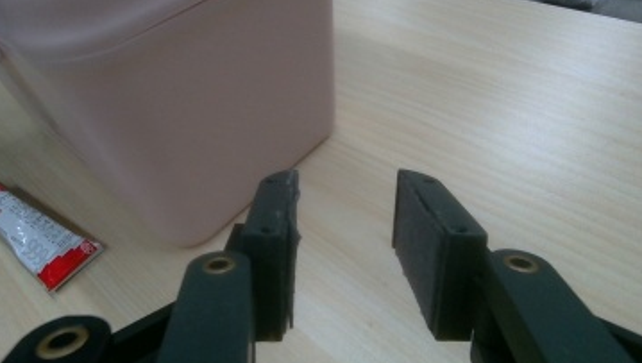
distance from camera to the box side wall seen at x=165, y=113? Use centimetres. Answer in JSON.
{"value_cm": 15.7}
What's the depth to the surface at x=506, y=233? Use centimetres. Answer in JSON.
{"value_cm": 21.6}
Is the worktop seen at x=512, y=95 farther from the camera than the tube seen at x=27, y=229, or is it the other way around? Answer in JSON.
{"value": "worktop"}
